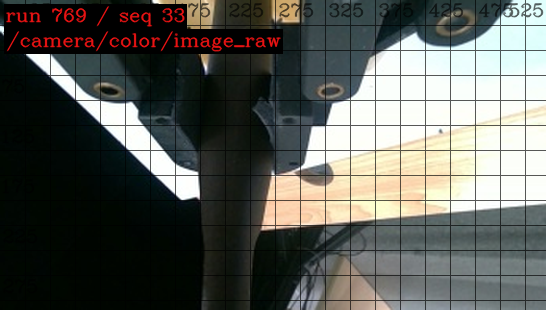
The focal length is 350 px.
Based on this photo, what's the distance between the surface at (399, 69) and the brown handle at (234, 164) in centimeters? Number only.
16.9
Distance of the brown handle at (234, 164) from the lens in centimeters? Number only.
8.7
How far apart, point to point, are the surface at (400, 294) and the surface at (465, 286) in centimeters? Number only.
39.4
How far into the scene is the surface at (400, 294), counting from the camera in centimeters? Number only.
184.7
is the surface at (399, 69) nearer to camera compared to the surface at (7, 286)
yep
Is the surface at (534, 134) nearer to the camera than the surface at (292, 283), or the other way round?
surface at (534, 134)
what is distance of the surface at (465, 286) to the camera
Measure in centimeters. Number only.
153.4
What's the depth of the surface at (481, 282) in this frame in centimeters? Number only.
146.0
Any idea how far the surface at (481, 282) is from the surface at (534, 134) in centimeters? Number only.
153.1
